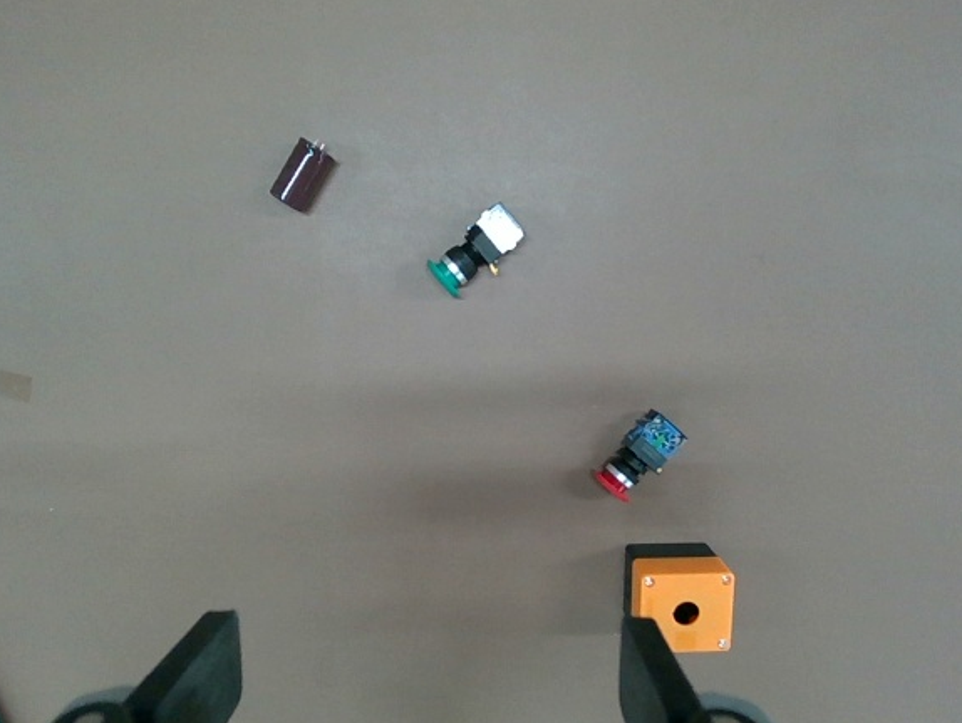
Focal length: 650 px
Question: Measure the width of the dark cylindrical capacitor from the image. A rough figure will do. Reply in plain English.
Answer: I'd estimate 0.03 m.

